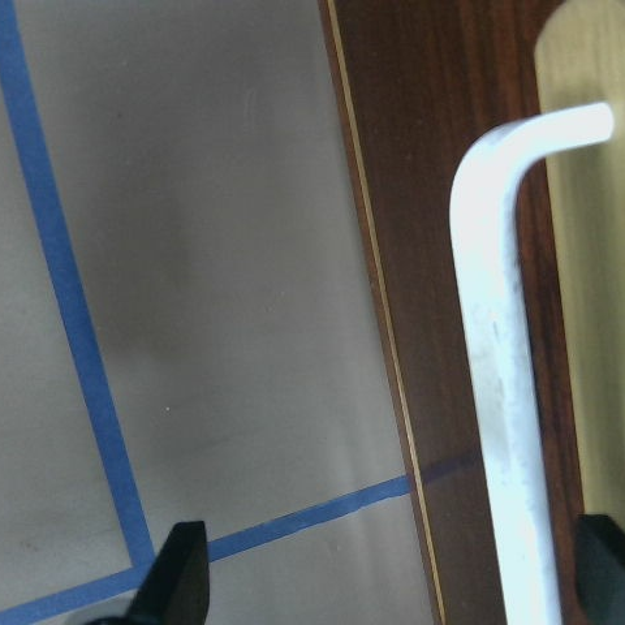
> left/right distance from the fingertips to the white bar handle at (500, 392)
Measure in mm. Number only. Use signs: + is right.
20
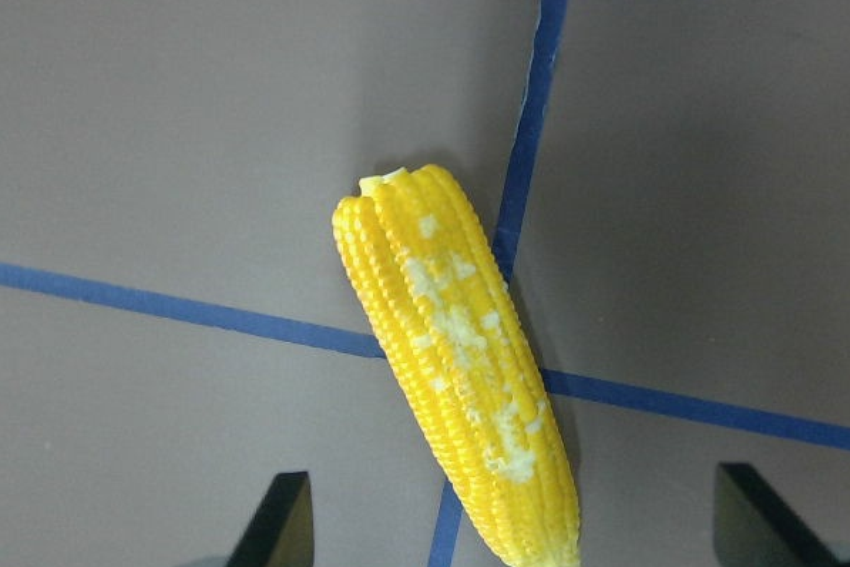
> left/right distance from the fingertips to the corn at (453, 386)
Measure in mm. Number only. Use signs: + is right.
-14
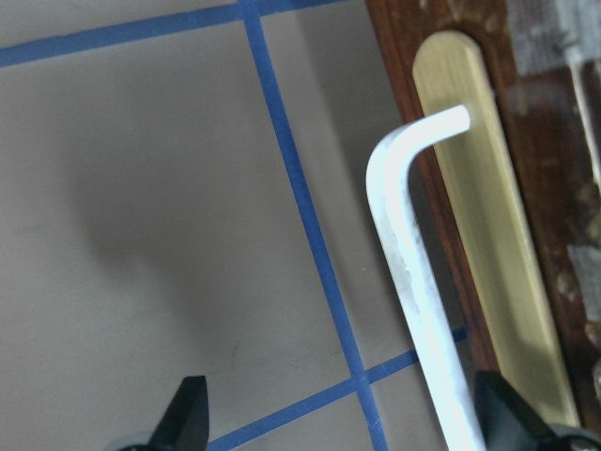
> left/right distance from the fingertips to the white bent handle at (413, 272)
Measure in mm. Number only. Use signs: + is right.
23
